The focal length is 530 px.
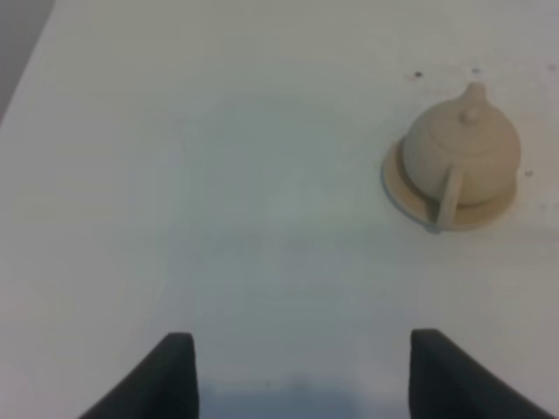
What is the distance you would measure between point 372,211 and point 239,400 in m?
0.182

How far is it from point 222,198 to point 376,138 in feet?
0.498

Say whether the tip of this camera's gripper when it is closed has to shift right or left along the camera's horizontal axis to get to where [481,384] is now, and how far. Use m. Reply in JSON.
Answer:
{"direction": "right", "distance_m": 0.030}

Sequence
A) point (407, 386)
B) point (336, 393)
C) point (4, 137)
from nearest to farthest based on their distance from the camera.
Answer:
1. point (407, 386)
2. point (336, 393)
3. point (4, 137)

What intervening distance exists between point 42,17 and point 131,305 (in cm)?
37.8

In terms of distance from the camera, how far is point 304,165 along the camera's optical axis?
0.461 m

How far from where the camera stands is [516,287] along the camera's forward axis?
1.320 feet

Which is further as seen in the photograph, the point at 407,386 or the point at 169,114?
the point at 169,114

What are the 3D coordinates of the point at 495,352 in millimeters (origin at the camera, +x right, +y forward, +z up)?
(148, 374, -98)

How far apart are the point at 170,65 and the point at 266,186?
0.172 meters

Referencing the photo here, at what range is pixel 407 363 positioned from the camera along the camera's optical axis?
0.364ft

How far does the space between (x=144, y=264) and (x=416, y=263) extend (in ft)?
0.683

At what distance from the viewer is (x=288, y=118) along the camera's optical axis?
49.0 cm

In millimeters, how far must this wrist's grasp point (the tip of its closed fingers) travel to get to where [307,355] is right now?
254

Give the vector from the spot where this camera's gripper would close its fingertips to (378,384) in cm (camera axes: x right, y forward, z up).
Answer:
(6.0, 23.5, -8.6)

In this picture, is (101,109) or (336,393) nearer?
(336,393)

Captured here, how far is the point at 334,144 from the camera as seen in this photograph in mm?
475

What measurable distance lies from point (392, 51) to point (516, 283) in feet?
0.879

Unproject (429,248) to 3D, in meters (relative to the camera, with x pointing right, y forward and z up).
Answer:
(0.114, 0.419, -0.028)

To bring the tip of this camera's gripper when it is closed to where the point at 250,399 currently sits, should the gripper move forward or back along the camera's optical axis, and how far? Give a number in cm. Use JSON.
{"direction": "forward", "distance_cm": 22.7}

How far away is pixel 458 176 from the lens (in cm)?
39.5

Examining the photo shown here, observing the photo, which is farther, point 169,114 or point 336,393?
point 169,114

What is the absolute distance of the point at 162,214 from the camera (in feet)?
1.402

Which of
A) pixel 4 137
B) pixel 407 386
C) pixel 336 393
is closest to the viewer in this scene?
pixel 407 386

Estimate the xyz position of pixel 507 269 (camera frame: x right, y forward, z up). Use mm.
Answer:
(171, 411, -43)

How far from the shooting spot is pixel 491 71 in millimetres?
535

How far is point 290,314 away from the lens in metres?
0.384
